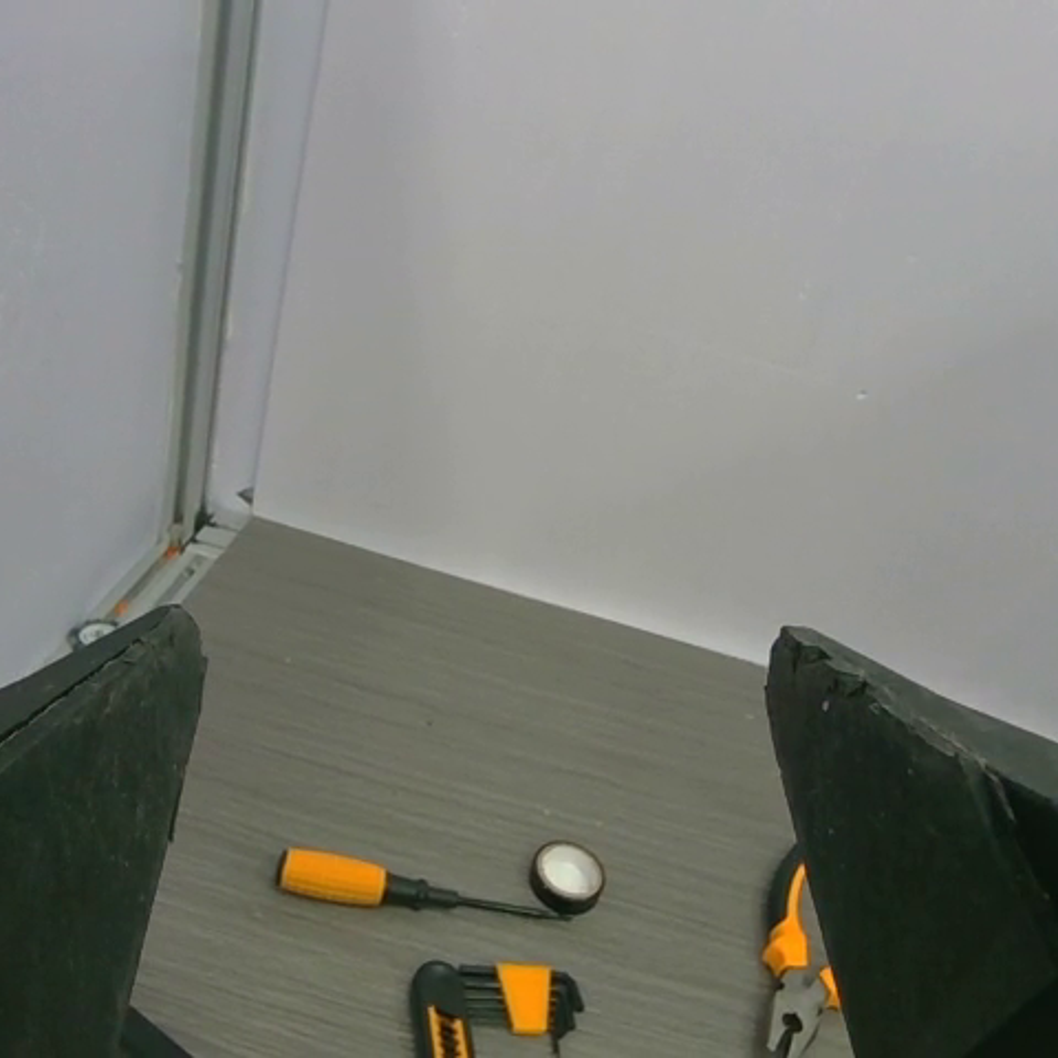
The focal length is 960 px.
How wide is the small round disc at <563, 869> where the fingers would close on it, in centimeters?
4.3 cm
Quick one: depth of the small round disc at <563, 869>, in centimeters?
53.7 cm
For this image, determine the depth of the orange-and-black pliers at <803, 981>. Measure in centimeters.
50.6 cm
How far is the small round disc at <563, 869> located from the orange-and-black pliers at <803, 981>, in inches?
5.5 in
